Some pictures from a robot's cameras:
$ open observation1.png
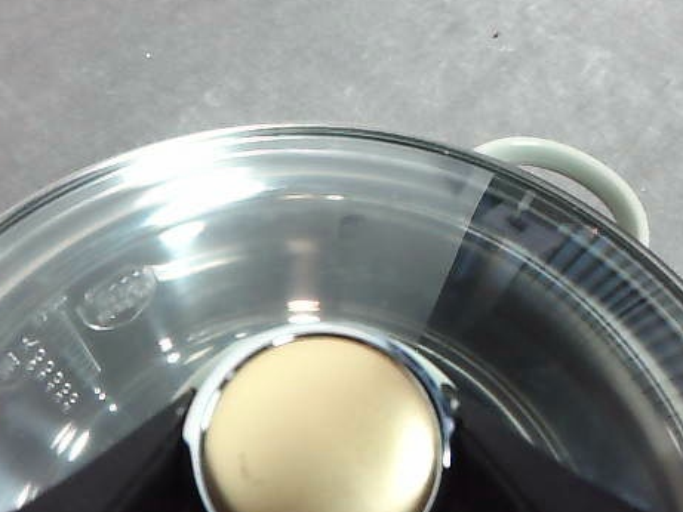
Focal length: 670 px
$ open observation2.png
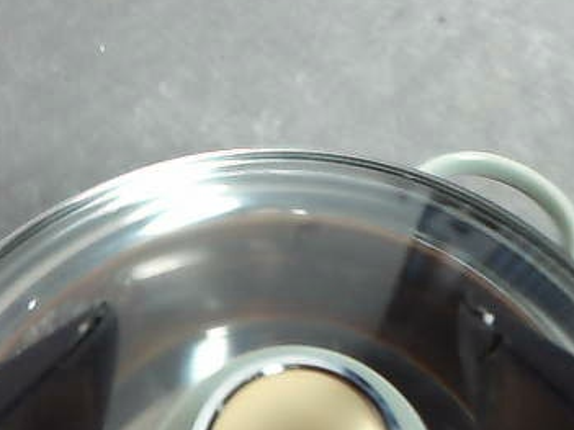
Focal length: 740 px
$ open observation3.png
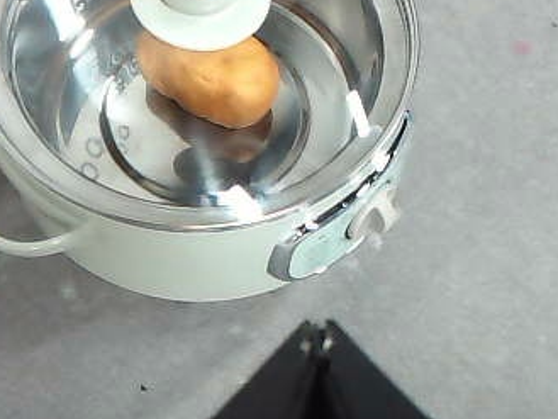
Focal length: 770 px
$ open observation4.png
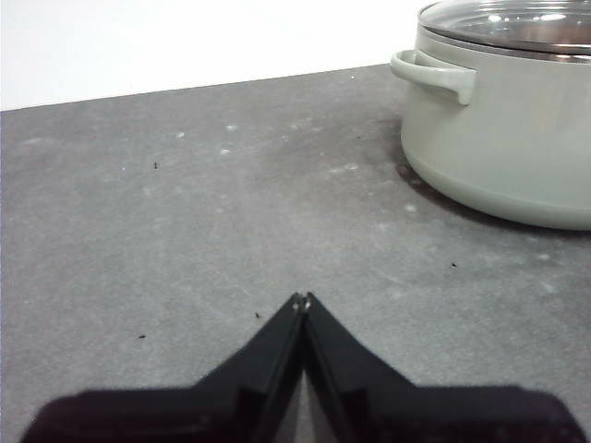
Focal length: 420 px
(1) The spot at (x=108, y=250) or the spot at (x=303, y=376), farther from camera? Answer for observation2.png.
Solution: spot at (x=108, y=250)
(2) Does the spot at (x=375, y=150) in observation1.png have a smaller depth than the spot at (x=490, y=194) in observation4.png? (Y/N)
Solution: Y
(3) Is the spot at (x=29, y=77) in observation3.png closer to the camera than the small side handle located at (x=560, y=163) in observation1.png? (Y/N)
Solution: N
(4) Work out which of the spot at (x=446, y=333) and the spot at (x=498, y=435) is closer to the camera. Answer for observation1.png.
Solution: spot at (x=498, y=435)
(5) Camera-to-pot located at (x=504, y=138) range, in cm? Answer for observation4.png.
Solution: 28.8
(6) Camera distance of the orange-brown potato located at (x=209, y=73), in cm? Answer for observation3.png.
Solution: 45.2
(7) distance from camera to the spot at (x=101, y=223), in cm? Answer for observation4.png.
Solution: 36.6
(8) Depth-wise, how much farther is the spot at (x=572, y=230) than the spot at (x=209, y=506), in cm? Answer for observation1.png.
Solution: 11.3
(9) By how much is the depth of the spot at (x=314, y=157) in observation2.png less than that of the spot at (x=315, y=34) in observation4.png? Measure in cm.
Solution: 43.7
